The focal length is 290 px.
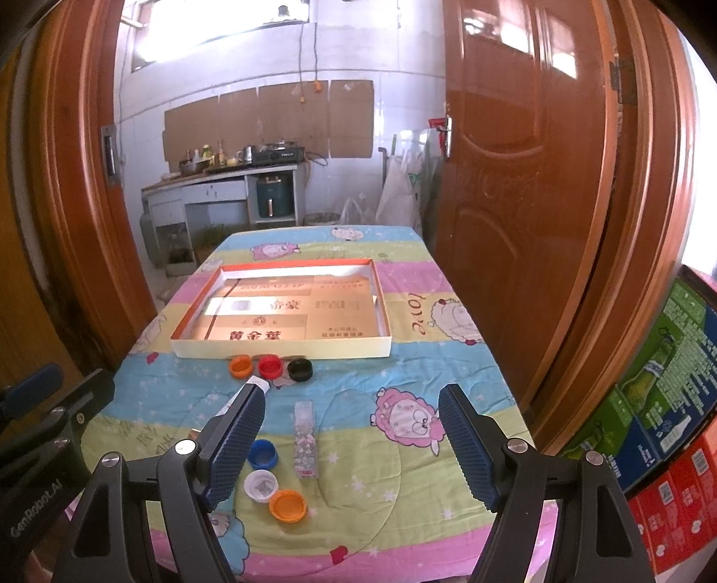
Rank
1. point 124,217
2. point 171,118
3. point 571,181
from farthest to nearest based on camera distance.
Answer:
point 171,118 → point 571,181 → point 124,217

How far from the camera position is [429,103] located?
74.47 inches

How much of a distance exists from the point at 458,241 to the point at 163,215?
1984 millimetres

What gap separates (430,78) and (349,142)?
34.58 inches

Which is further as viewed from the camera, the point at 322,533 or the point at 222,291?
the point at 222,291

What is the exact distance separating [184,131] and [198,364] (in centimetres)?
246.4

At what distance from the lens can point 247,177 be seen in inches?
64.82

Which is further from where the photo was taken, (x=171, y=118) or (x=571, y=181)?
(x=171, y=118)

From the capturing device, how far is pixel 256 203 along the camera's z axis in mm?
1847

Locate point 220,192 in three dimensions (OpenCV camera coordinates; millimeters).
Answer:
(-911, -671, 1671)

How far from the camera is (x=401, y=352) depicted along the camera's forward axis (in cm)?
36.7

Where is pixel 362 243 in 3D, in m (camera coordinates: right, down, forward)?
(0.009, -0.117, 0.699)

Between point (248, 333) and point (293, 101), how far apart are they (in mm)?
2147

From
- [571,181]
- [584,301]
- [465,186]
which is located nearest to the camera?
[571,181]

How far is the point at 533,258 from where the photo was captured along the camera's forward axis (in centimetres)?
59.7

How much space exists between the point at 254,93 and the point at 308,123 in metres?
0.539

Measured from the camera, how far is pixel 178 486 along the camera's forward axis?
49 millimetres

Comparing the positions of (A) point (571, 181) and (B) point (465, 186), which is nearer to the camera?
(A) point (571, 181)

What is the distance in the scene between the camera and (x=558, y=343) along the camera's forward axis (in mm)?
535

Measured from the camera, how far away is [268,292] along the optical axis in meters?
0.481

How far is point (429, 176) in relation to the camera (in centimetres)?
168.7

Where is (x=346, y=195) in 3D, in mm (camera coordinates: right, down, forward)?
(-95, -773, 2228)

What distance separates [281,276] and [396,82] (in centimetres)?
210.0
